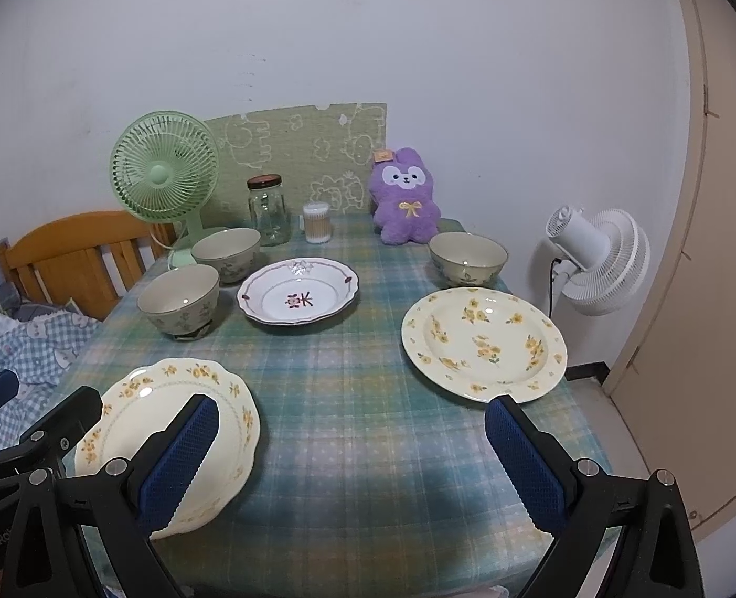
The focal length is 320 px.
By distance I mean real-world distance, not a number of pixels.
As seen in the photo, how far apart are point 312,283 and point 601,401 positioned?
1.361 meters

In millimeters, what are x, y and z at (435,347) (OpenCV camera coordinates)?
(80, 57, 375)

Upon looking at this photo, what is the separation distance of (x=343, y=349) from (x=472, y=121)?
60.5 centimetres

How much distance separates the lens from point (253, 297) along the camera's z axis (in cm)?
45.6

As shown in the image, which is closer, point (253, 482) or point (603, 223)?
point (253, 482)

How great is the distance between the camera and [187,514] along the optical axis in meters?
0.193

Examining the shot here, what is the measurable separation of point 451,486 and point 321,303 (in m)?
0.307

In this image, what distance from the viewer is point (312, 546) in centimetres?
19.8

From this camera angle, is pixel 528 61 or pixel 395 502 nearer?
pixel 395 502

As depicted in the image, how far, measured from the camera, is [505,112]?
632 mm

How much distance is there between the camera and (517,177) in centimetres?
72.4

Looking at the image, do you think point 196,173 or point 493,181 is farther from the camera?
point 493,181

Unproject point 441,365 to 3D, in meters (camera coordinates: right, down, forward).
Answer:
(0.077, 0.068, 0.324)

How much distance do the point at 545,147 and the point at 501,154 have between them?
0.449 feet

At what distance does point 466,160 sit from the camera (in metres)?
0.701

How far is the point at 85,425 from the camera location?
0.096 meters

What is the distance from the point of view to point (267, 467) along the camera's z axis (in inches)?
10.18

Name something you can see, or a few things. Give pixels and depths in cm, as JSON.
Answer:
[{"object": "dark red motif", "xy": [297, 291], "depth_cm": 49.3}, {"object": "white fan", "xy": [597, 260], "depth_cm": 62.5}]
